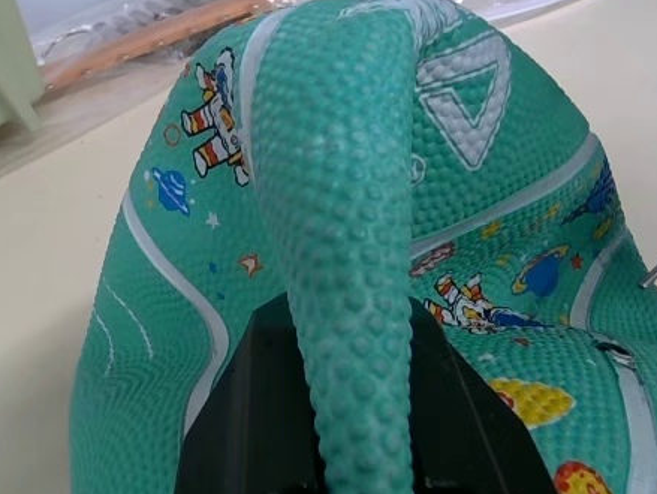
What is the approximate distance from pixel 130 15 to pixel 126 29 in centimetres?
3.3

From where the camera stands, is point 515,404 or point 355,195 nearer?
point 355,195

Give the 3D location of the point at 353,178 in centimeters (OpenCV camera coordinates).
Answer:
(0.3, -0.7, 6.3)

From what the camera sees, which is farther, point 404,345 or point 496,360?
point 496,360

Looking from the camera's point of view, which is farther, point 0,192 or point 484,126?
point 0,192

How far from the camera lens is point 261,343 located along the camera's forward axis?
68 mm

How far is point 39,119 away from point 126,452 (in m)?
0.370

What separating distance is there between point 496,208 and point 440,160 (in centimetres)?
2.0

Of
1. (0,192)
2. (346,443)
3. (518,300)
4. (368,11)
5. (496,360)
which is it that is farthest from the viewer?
(0,192)

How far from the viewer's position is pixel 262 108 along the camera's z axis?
0.072 m

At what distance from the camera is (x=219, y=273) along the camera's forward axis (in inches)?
4.70

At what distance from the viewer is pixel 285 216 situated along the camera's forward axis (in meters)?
0.065

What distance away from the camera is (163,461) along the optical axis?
9.3 centimetres

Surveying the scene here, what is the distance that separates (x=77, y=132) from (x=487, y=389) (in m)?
0.387

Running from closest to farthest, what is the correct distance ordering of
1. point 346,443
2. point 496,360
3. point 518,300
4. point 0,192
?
point 346,443 → point 496,360 → point 518,300 → point 0,192

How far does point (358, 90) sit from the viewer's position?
0.067m

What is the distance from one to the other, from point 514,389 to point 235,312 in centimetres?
5.3

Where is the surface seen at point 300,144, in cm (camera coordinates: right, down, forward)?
(-0.3, -1.1, 6.6)

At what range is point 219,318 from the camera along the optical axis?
11.9 centimetres

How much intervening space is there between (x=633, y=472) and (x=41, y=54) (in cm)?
51.7

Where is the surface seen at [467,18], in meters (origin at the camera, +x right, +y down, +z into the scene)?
(0.024, -0.040, 0.106)

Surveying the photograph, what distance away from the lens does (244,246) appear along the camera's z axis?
116mm

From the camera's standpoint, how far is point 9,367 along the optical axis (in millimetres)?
233
